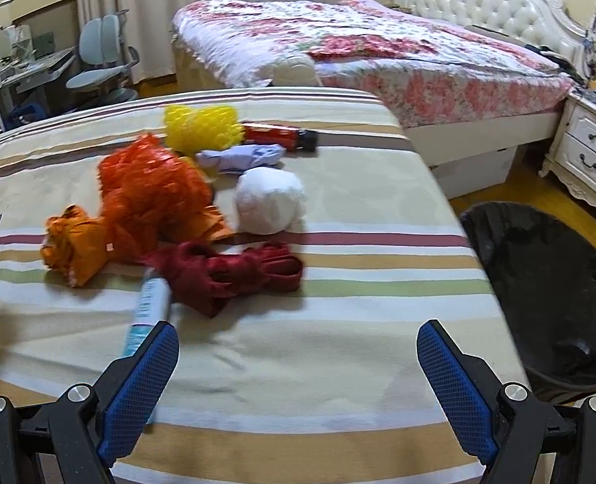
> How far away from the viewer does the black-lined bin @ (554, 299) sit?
Looks like 340 millimetres.
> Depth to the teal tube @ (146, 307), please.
Estimated at 154 millimetres.
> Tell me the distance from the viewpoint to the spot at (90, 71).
Looks like 1791 millimetres.
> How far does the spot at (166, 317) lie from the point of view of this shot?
Around 156 millimetres.
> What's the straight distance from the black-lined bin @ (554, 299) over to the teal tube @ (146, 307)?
About 465 millimetres, straight-line.
